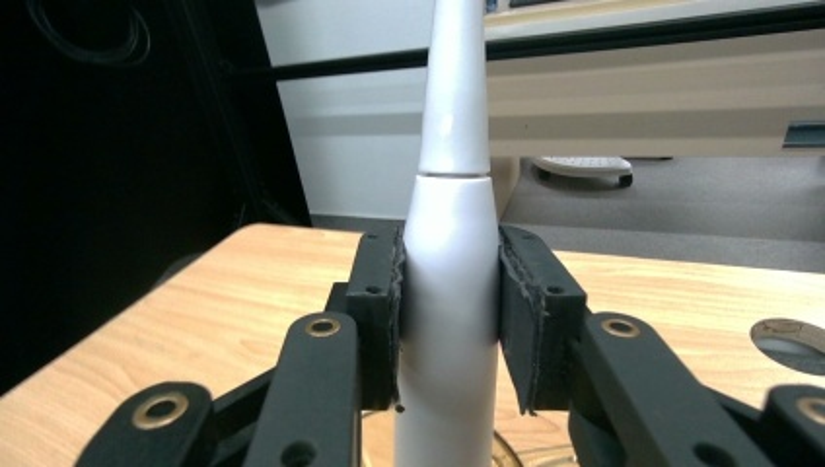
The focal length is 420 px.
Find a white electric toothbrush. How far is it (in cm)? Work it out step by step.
Location: (450, 230)
Edges: (405, 232), (497, 235)
Apparent span = sqrt((497 - 405)**2 + (235 - 232)**2) = 92 px
Real span ~ 2.1 cm
Depth = focal length * real span / apparent span = 420 * 2.1 / 92 = 9.6 cm
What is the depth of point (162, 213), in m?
1.326
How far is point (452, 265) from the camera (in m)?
0.092
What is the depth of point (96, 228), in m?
1.168
